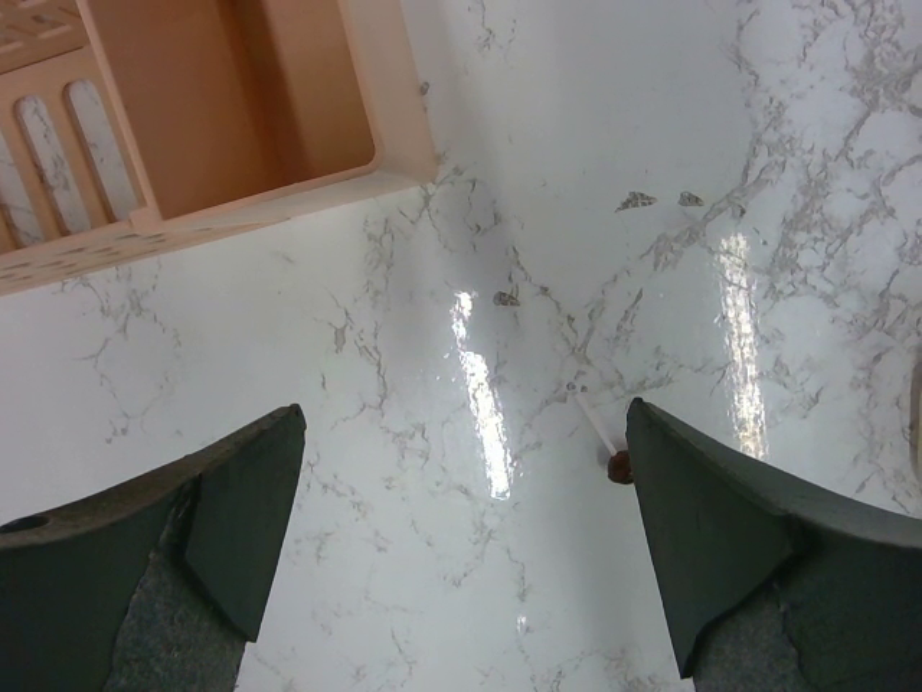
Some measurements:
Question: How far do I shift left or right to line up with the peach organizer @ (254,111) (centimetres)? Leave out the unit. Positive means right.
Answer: -8.0

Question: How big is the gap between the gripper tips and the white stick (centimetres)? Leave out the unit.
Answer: 10.2

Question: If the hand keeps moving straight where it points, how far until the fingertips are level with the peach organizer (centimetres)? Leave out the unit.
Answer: 12.4

